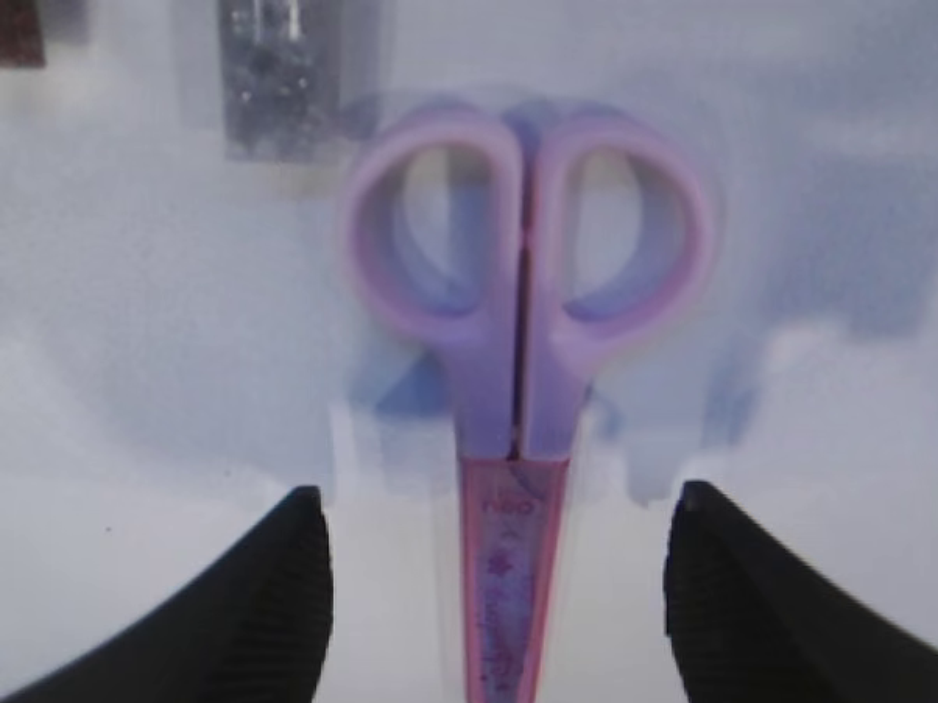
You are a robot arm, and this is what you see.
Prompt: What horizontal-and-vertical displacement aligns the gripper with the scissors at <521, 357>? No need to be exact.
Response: Go 0.00 metres to the right and 0.02 metres up.

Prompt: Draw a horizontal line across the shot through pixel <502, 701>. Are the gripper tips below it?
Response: No.

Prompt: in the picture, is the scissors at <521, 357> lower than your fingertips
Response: No.

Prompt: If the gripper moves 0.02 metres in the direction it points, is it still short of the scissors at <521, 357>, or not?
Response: no

